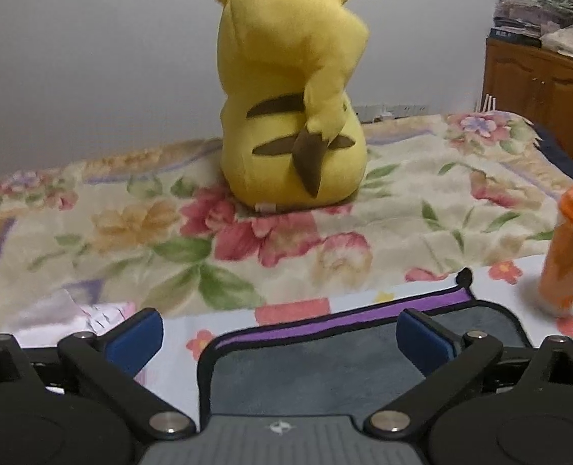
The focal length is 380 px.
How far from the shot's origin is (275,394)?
28.0 cm

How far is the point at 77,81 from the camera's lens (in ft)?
4.128

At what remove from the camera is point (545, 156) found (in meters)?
0.771

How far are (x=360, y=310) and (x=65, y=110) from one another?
1.487 metres

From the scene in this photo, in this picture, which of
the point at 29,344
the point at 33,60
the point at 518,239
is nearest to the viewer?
the point at 29,344

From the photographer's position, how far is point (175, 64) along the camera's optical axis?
1.331m

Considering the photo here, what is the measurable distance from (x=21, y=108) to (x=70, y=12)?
460 millimetres

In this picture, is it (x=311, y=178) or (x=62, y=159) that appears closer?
(x=311, y=178)

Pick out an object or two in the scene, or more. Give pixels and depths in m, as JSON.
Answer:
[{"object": "grey towel", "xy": [330, 361], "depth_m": 0.310}]

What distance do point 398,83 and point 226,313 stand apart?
1.560m

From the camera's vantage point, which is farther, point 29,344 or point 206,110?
point 206,110

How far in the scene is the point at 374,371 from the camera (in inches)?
11.69

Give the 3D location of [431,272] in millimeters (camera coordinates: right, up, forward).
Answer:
(184, -51, 451)

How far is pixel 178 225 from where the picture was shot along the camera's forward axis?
1.826 ft

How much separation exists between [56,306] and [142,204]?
0.385 metres

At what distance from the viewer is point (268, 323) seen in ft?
1.171

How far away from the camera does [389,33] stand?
1458mm

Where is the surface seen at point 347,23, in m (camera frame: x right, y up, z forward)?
(0.084, 0.284, 0.449)
